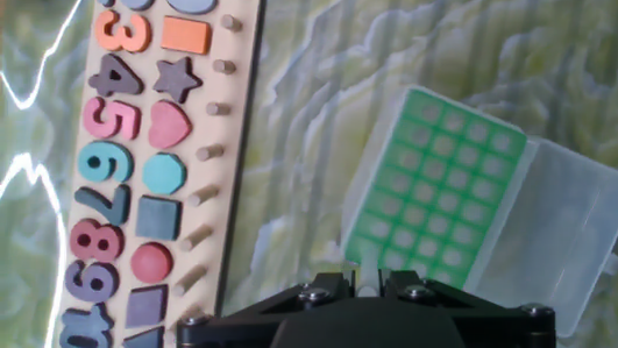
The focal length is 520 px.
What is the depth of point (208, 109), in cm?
44.4
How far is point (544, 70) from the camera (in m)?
0.47
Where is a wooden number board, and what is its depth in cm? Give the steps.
Pixel: (153, 128)
Endpoints: (78, 137), (238, 156)
Span in pixels = sqrt((238 - 78)**2 + (156 - 137)**2) = 161 px
True span ~ 14.5 cm
Distance = focal length * true span / span in pixels = 520 * 14.5 / 161 = 46.8 cm
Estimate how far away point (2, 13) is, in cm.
48.0
